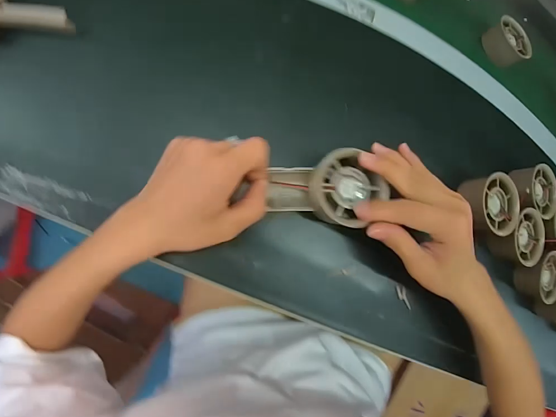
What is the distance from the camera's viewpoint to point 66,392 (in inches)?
8.14

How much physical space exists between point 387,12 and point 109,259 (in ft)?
1.26

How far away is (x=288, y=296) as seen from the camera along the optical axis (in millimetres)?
298

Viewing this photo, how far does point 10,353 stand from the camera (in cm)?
21.9

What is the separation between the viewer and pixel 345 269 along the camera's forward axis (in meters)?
0.30

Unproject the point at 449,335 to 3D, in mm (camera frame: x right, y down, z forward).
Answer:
(198, 126, 327)

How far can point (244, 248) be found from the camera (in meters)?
0.29

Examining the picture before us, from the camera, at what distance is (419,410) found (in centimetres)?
65.1

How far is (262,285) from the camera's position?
295 mm

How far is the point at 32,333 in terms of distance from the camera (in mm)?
231

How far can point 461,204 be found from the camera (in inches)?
8.76

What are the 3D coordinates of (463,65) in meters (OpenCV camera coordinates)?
(0.244, -0.178, 0.358)

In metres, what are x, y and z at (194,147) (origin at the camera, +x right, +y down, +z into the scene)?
(-0.053, -0.040, 0.217)
